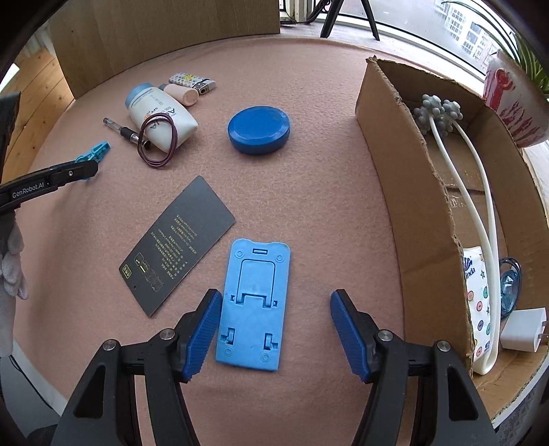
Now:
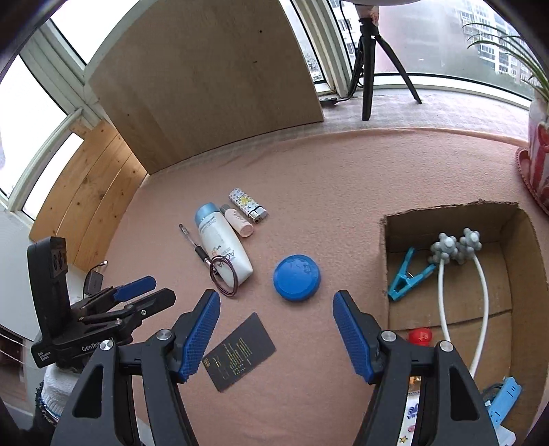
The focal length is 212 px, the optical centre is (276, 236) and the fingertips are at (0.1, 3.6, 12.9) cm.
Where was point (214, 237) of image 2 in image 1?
[149, 102]
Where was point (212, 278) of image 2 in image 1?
[140, 153]
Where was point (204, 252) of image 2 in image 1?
[131, 131]
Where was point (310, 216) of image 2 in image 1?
[269, 85]
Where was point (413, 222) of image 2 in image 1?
[399, 82]
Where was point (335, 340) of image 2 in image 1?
[325, 197]
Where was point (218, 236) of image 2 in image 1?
[154, 100]
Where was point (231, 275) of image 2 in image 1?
[168, 132]
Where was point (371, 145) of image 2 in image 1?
[333, 50]
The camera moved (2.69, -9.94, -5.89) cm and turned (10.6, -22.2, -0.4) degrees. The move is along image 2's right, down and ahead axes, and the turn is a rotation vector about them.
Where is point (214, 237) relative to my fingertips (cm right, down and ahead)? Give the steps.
Match in image 1: (149, 102)
Lens distortion: too large to triangulate
Depth by eye ~ 26.5 cm
Right of the camera ~ -7.9 cm
Down from the camera ~ 0.1 cm
From the fingertips = (right, down, depth) - fingertips = (-7.9, 0.1, 26.5) - (0.1, 3.6, 12.9) = (-8.0, -3.5, 13.6) cm
Would closing now pinch that exact spot? no
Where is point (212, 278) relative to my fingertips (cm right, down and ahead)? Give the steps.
Match in image 1: (140, 153)
Lens distortion: too large to triangulate
Depth by eye ~ 26.1 cm
Right of the camera ~ -8.2 cm
Down from the camera ~ 5.4 cm
From the fingertips = (right, down, depth) - fingertips = (-8.2, 5.4, 26.1) - (0.1, 3.6, 12.9) = (-8.3, 1.8, 13.2) cm
Would closing now pinch that exact spot? no
